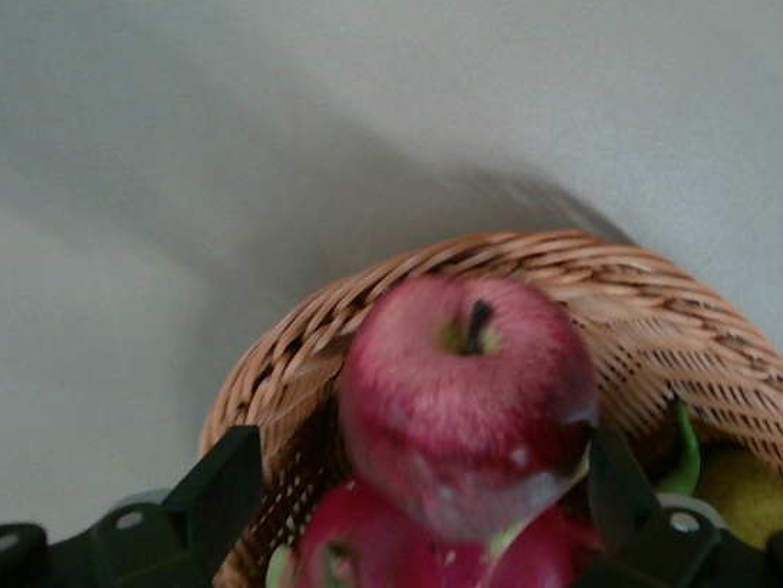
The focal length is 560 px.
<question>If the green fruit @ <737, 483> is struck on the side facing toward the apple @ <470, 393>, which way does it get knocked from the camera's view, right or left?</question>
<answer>right</answer>
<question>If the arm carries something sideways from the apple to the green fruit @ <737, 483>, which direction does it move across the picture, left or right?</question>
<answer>right</answer>
